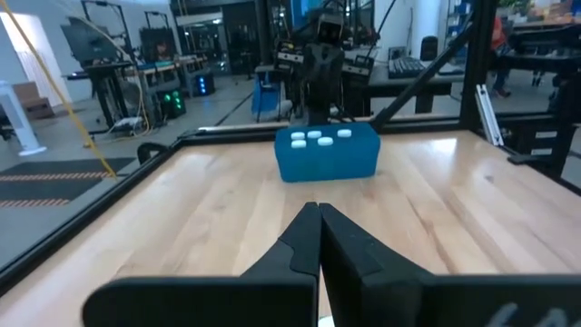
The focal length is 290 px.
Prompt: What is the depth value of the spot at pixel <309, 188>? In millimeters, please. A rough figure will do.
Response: 500 millimeters

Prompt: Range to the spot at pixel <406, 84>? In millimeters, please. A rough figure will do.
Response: 1020 millimeters

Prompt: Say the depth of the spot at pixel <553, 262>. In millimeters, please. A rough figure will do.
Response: 299 millimeters

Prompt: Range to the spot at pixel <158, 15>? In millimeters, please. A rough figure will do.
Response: 4740 millimeters

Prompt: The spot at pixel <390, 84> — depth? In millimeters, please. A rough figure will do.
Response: 1035 millimeters

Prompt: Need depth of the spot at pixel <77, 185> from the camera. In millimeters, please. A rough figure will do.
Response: 2695 millimeters

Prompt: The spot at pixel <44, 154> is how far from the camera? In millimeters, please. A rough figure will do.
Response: 3673 millimeters

